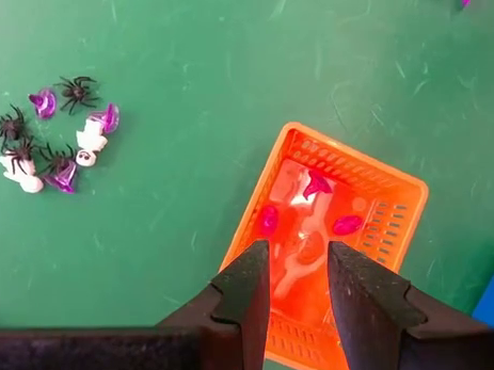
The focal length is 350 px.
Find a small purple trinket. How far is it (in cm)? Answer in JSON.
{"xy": [44, 100], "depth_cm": 26.6}
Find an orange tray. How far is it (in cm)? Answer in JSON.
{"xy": [378, 193], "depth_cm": 28.0}
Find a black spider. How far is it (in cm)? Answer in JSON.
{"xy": [77, 91], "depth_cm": 26.8}
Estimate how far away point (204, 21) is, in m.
0.283
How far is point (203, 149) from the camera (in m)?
0.283
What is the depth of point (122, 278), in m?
0.276
